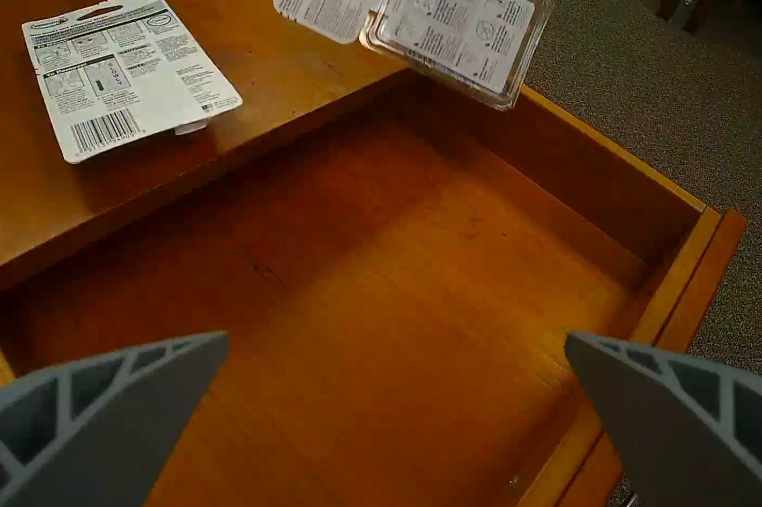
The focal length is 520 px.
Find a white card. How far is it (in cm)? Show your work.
Location: (123, 74)
Edge pixels: (42, 97), (201, 47)
Span in the image = √((201 − 42)² + (97 − 47)²) = 167 px
Actual span ≈ 9.8 cm
Depth = focal length × actual span / span in the image = 520 × 9.8 / 167 = 30.5 cm
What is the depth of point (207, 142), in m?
0.309
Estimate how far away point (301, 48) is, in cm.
39.6
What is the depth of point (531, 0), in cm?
35.2
